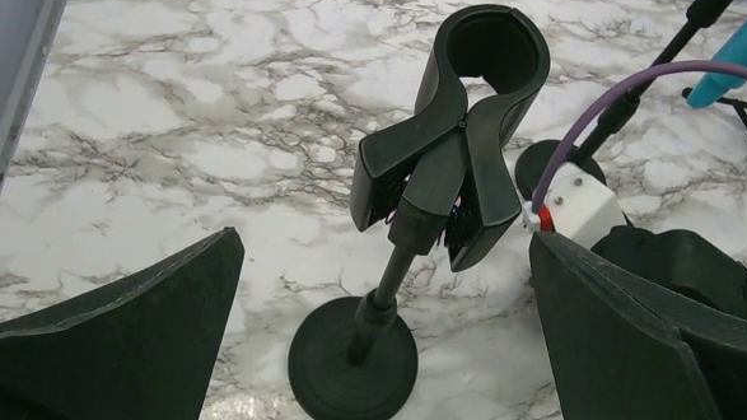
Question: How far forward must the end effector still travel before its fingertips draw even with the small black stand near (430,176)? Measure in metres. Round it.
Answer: 0.02 m

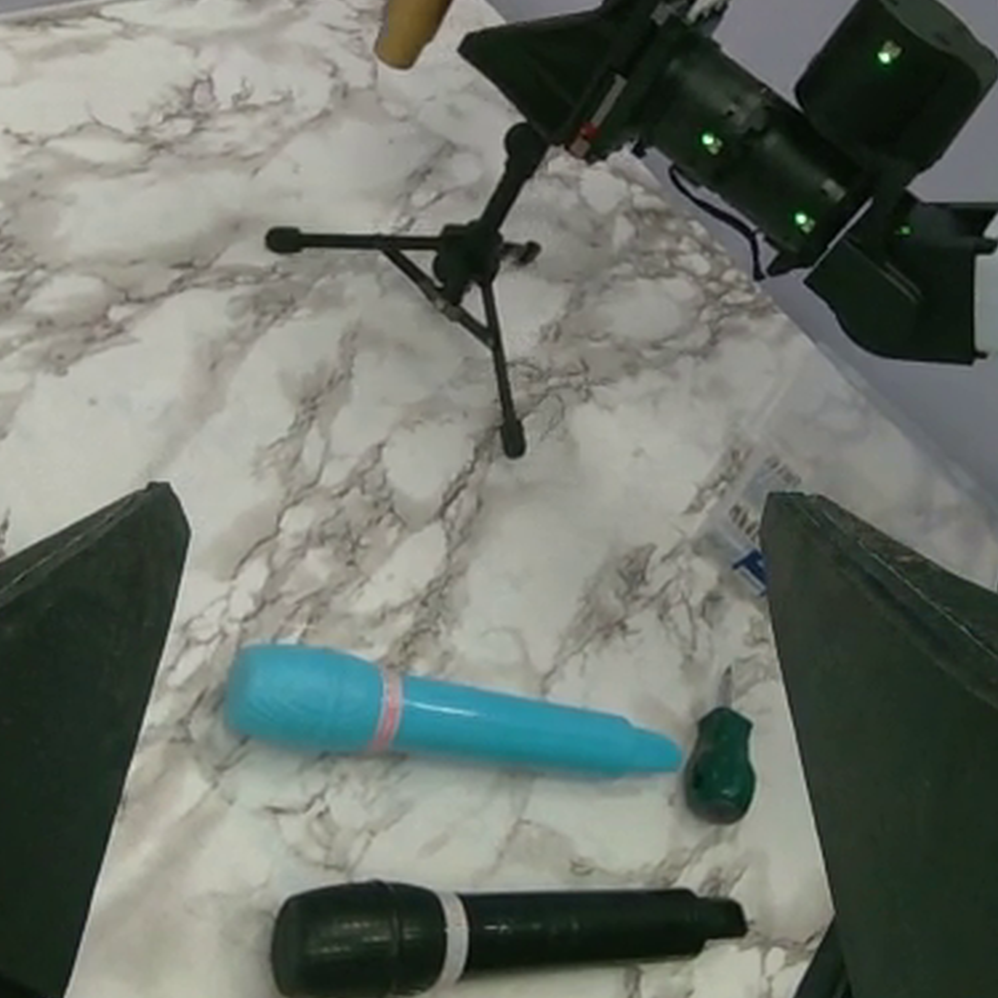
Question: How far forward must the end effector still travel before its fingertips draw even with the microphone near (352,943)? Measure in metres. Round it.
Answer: 0.01 m

